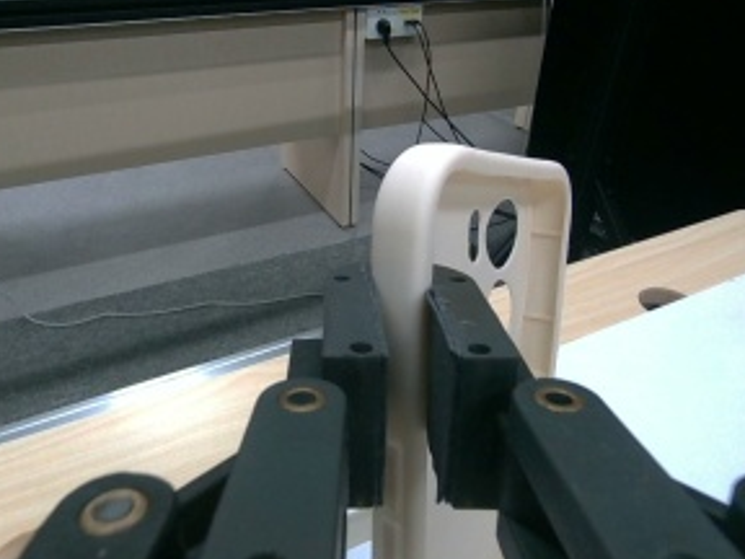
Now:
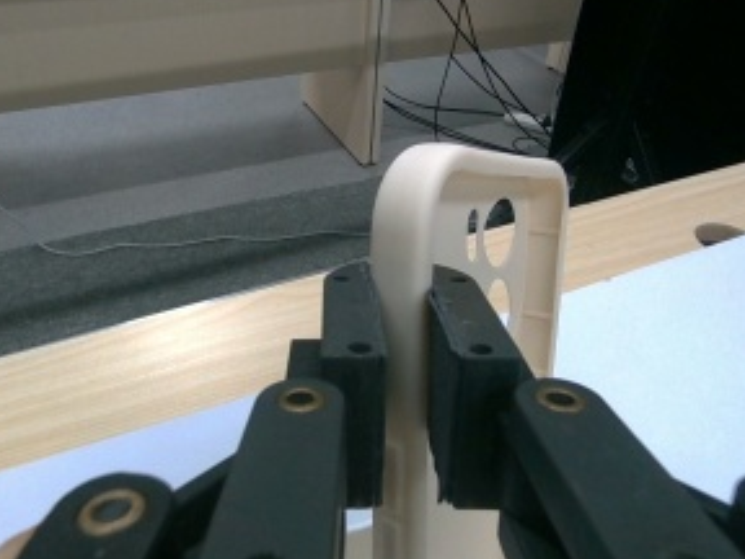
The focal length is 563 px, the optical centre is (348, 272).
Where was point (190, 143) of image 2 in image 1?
[174, 211]
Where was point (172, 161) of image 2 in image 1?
[157, 229]
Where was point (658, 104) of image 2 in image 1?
[618, 163]
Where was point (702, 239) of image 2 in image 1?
[646, 303]
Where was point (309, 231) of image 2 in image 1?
[292, 294]
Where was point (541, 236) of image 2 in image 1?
moved
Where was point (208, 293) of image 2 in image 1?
[194, 359]
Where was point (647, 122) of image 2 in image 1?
[610, 180]
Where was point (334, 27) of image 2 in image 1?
[311, 100]
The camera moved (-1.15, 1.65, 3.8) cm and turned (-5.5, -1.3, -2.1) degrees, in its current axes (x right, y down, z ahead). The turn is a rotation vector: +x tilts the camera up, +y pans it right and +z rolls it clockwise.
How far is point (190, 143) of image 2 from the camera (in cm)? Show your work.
Match in image 1: (174, 211)
Lens distortion: small
Without the rotation = (174, 211) rotated by (5.5, 1.3, 2.1) degrees = (189, 150)
Parallax in y = 150 - 143 = 7 px, too small to triangulate
Depth by eye ≈ 193.1 cm
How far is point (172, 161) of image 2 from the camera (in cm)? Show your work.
Match in image 1: (157, 229)
Lens distortion: small
Without the rotation = (157, 229) rotated by (5.5, 1.3, 2.1) degrees = (172, 168)
Parallax in y = 168 - 161 = 7 px, too small to triangulate
Depth by eye ≈ 183.7 cm
